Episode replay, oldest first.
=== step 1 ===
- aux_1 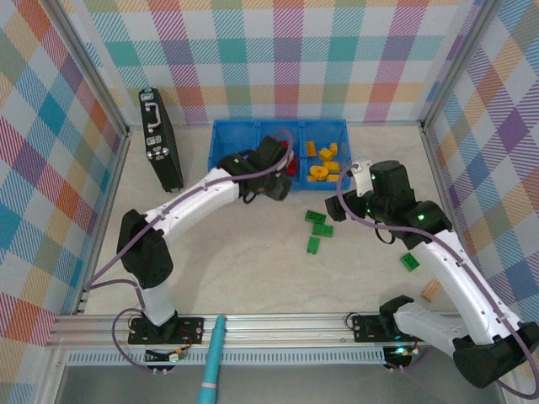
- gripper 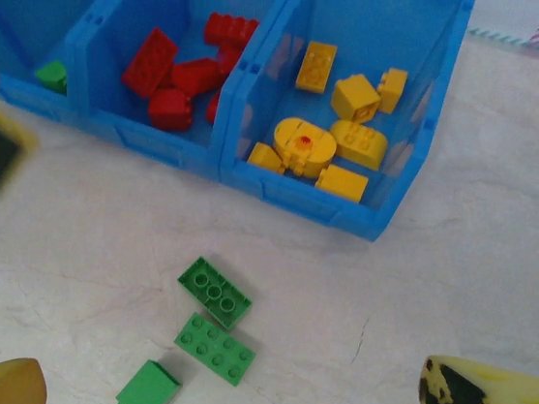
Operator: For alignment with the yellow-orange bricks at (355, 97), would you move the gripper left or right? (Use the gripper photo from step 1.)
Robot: Right
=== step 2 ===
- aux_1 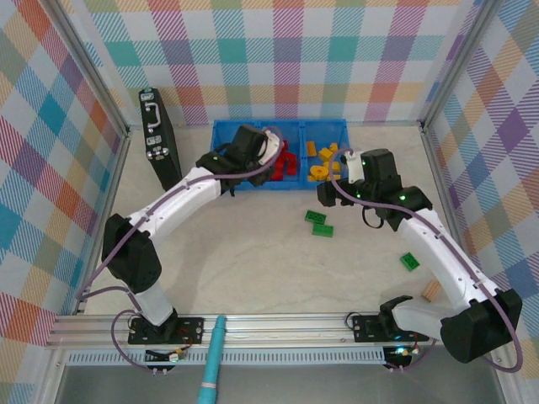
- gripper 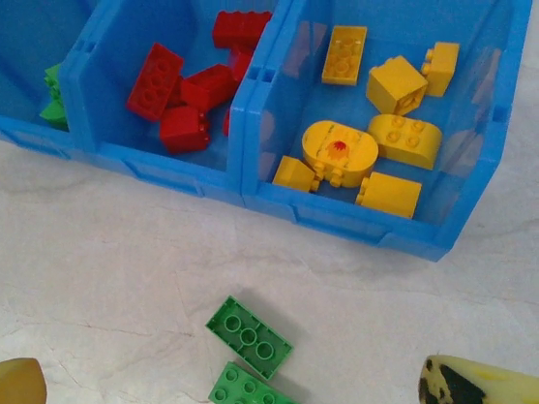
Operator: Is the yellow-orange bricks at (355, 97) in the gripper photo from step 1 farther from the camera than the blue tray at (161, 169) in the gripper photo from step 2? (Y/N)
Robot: Y
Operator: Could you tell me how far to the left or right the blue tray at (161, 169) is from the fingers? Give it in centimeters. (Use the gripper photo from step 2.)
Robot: 5.6cm to the left
